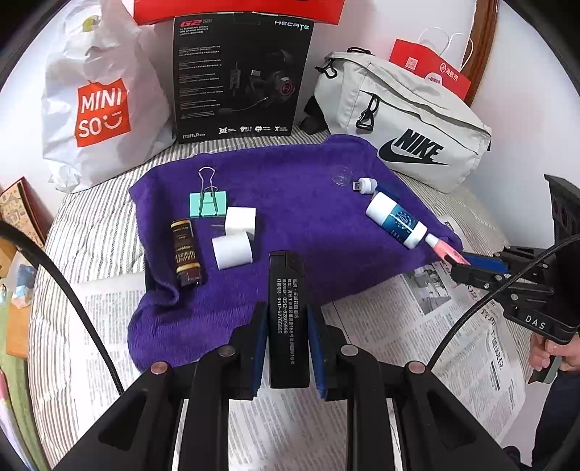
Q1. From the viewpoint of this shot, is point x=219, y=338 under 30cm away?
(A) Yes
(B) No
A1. A

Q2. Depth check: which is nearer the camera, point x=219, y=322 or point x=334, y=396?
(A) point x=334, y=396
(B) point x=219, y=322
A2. A

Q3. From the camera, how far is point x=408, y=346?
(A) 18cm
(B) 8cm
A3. A

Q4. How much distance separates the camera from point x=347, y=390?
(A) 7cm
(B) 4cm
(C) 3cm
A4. A

